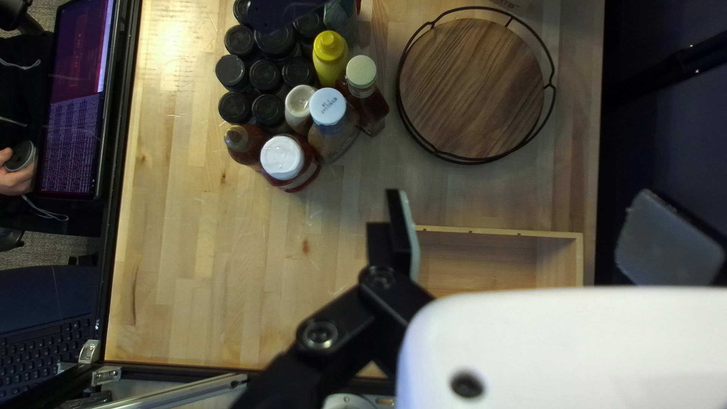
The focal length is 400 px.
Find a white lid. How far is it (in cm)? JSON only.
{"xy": [281, 153], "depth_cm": 49.4}
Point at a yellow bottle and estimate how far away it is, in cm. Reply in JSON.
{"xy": [329, 44], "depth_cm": 49.9}
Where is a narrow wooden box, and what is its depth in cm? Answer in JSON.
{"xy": [475, 259], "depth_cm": 62.7}
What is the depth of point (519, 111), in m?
0.622
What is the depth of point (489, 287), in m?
0.625
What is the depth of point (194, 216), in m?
0.641
